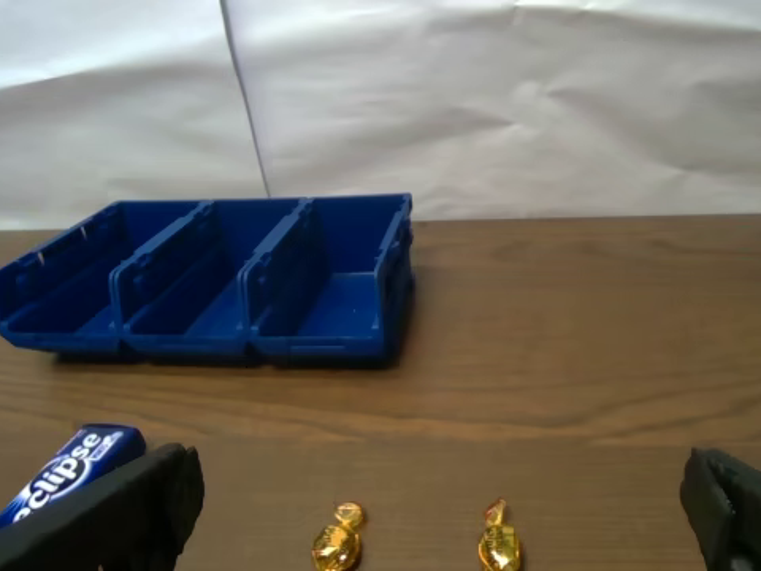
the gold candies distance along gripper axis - 93 mm
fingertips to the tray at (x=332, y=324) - 346 mm
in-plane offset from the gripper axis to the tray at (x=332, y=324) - Left: 102 mm / down: 156 mm
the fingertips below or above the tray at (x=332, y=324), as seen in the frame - Below
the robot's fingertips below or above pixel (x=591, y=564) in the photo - Above
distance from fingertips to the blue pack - 285 mm
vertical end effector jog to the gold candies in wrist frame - Down: 156 mm
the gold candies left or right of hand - Left
